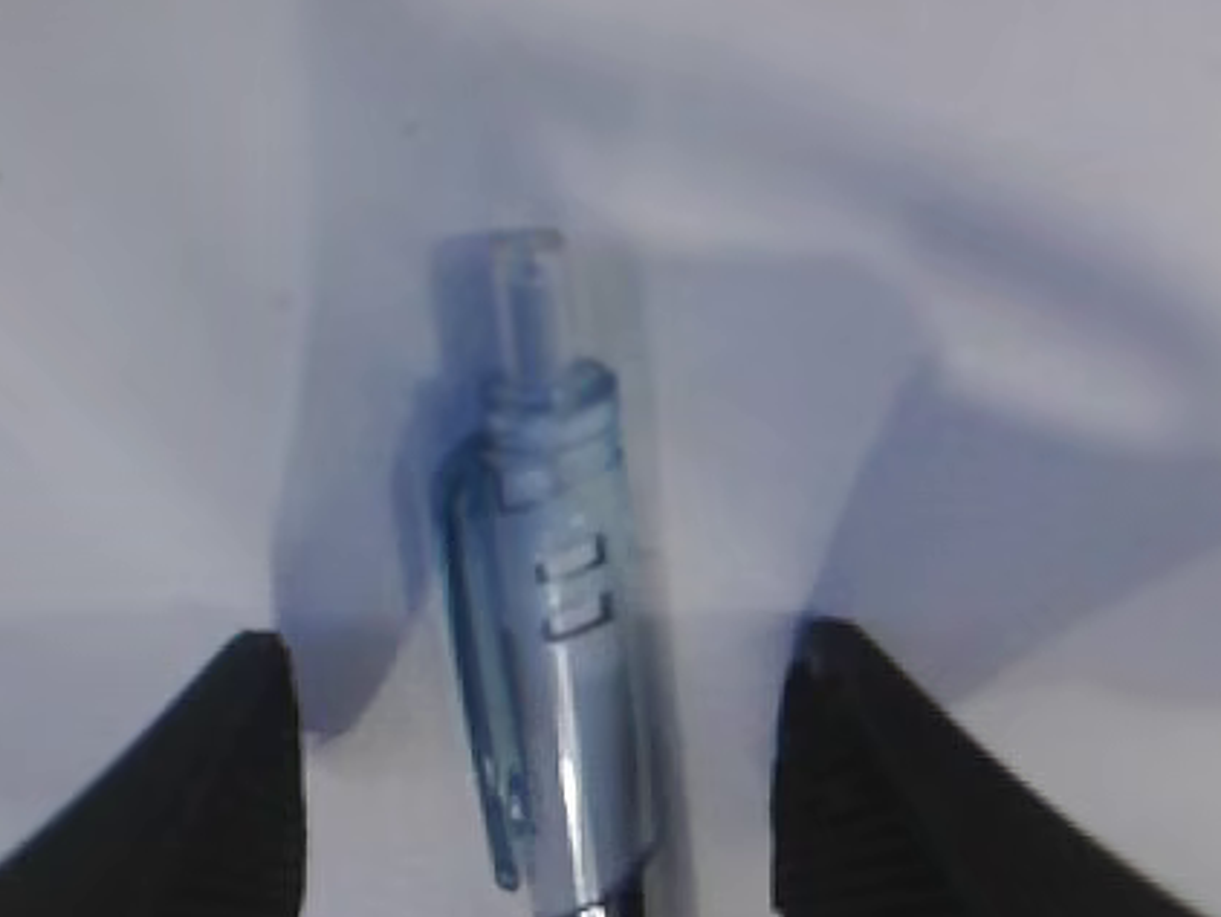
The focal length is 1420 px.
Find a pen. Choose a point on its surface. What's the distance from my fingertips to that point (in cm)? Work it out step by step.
Where the fingertips would meet: at (527, 669), depth: about 12.1 cm
Pen: at (530, 490), depth: about 10.7 cm
Forward = object depth - fingertip depth = 10.7 - 12.1 = -1.4 cm
Right of the fingertips: about 0.0 cm
Down from the fingertips: about -1.6 cm
Total distance = sqrt(forward^2 + right^2 + down^2) = sqrt((-1.4)^2 + 0.0^2 + (-1.6)^2) = 2.1 cm
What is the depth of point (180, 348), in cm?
11.6
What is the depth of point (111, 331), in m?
0.12
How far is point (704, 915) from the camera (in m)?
0.13
